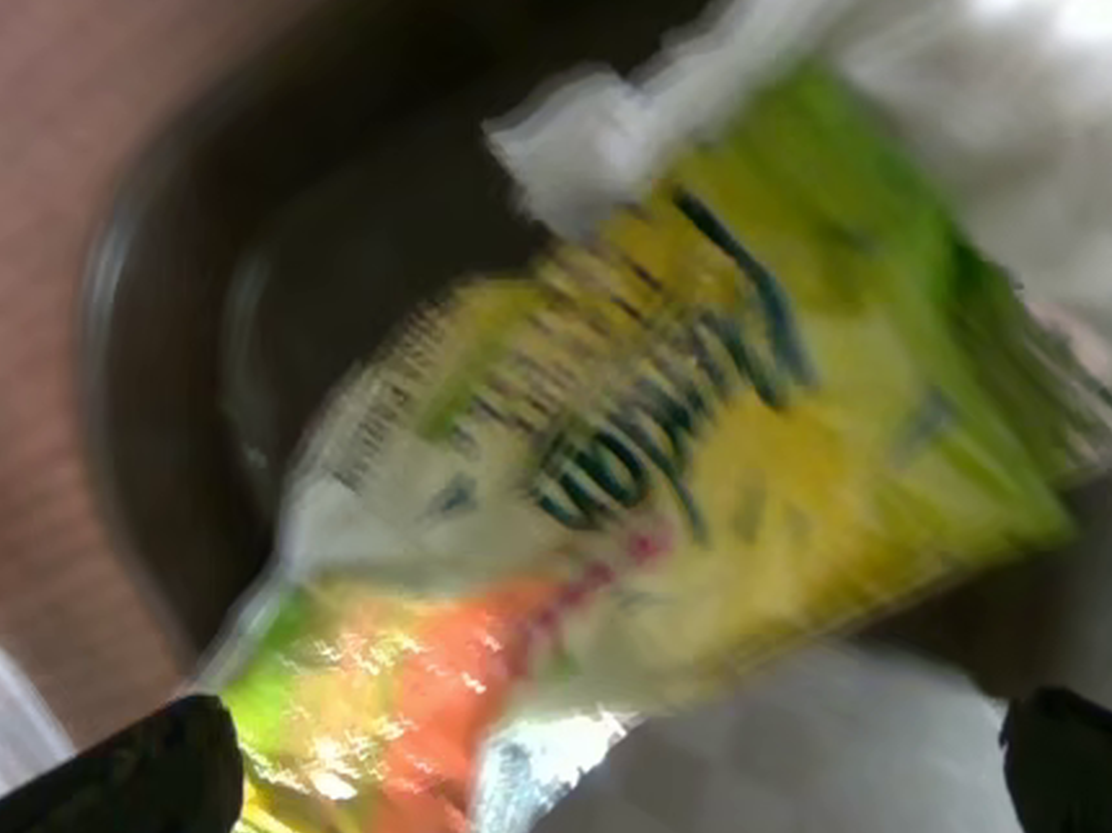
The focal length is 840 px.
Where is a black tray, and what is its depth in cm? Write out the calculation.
Pixel: (314, 203)
Edges: (200, 104), (427, 293)
Size in the image = √((427 - 200)² + (293 - 104)²) = 295 px
Actual size ≈ 4.1 cm
Distance = focal length · actual size / size in the image = 840 · 4.1 / 295 = 11.7 cm
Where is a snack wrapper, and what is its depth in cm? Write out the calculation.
Pixel: (709, 433)
Edges: (454, 288), (711, 688)
Size in the image = √((711 - 454)² + (688 - 288)²) = 475 px
Actual size ≈ 5.3 cm
Distance = focal length · actual size / size in the image = 840 · 5.3 / 475 = 9.4 cm
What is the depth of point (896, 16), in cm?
6.6
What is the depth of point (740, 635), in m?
0.088
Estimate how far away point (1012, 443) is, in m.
0.072
